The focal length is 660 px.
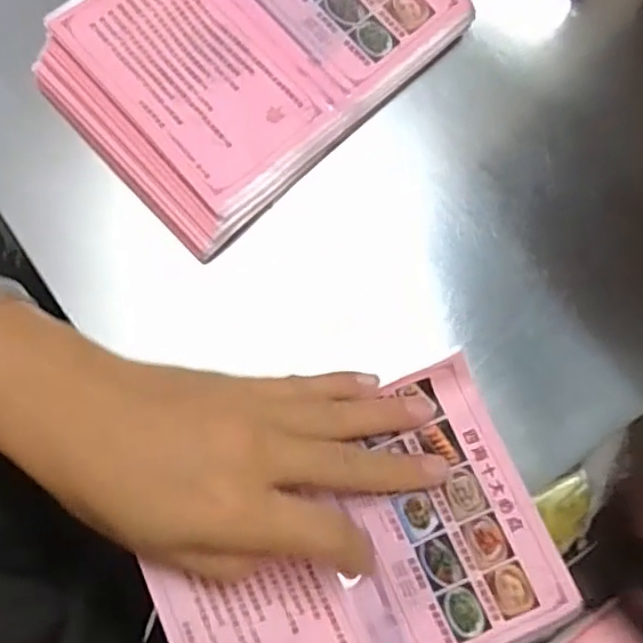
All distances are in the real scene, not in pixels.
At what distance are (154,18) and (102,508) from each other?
8.69 inches

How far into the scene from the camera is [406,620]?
27.8 cm

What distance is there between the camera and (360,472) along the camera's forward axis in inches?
10.46

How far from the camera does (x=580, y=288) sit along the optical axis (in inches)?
12.42

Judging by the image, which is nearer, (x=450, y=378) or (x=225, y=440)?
(x=225, y=440)

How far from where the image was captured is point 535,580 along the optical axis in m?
0.289

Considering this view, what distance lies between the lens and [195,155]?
11.35 inches

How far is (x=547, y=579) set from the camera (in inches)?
11.41

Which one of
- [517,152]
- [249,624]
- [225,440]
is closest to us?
[225,440]

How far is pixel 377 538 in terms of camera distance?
0.284 meters

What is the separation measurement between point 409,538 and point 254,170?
0.562 feet

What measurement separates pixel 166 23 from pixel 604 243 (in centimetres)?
22.7

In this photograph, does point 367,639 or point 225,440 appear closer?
point 225,440

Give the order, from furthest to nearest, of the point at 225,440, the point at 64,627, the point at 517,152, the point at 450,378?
the point at 64,627
the point at 517,152
the point at 450,378
the point at 225,440

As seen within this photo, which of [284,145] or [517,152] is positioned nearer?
[284,145]

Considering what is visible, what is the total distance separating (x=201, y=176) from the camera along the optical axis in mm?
285

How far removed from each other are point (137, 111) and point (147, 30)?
0.043m

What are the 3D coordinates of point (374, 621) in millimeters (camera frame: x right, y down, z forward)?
(19, 122, 276)

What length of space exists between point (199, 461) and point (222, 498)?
0.015m

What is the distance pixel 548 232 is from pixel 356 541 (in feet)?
0.547

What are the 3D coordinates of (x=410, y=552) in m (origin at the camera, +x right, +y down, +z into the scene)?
(0.035, 0.096, 0.285)

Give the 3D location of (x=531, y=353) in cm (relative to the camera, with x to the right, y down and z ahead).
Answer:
(9.1, 1.4, 31.0)

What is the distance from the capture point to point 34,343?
24.2 centimetres
